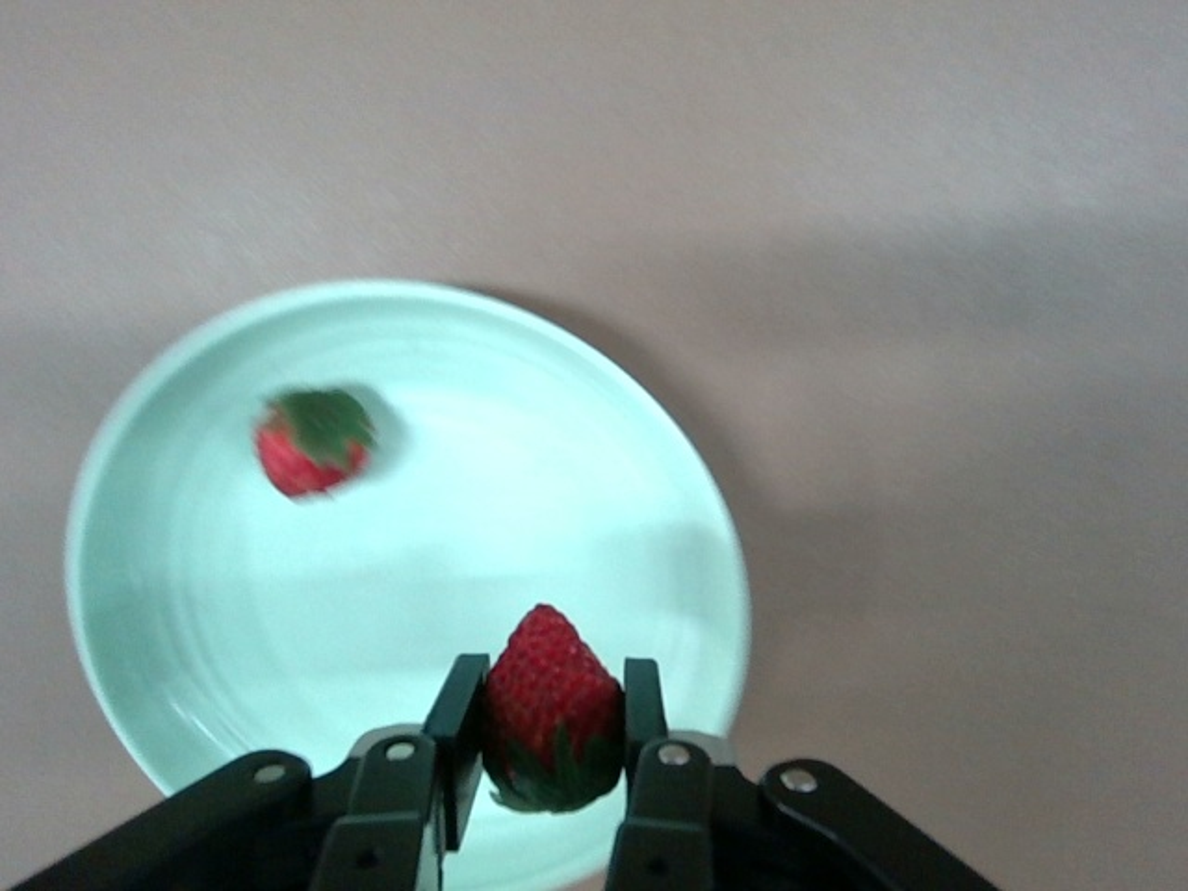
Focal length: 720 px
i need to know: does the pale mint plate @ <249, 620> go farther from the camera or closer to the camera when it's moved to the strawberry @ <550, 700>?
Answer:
closer
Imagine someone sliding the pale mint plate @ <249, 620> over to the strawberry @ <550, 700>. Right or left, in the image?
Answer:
right
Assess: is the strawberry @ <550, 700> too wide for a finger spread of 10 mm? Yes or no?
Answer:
yes
